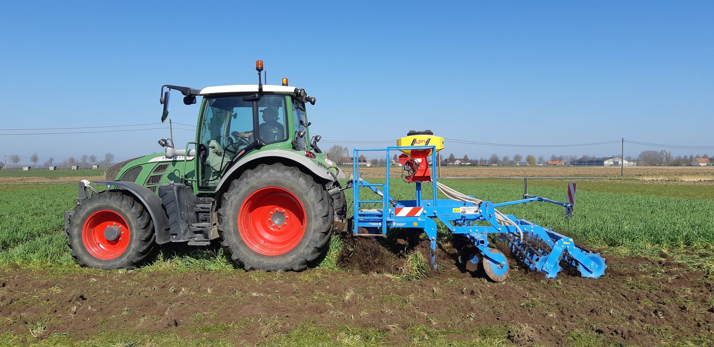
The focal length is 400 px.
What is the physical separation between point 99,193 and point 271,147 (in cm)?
236

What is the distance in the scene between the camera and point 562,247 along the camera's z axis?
460cm

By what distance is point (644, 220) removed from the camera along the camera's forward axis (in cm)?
820

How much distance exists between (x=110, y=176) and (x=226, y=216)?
272cm

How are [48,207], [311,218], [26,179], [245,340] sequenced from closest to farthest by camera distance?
[245,340], [311,218], [48,207], [26,179]

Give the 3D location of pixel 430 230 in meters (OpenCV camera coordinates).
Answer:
(0.89, 0.69, 4.85)

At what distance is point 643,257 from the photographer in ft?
18.9

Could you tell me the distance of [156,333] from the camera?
3.32 metres

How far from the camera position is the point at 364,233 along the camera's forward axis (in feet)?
17.2

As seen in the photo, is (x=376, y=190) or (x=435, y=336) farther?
(x=376, y=190)

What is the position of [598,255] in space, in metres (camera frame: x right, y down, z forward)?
(2.86, 0.97, 4.75)

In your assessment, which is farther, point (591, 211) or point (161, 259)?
point (591, 211)

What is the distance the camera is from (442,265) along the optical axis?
5359 millimetres

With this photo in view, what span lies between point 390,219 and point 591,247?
3.88 metres

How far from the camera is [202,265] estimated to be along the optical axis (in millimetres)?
5402

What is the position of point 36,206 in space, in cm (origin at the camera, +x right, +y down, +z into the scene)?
(-1069, 110, 1339)

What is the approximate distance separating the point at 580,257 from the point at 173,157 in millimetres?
5389

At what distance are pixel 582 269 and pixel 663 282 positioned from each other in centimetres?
93

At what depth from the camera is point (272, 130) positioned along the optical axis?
17.5 feet

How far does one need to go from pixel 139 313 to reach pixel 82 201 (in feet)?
8.08

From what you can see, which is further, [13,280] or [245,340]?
[13,280]

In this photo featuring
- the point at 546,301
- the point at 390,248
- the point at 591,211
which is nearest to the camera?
the point at 546,301

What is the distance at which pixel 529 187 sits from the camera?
2544 centimetres
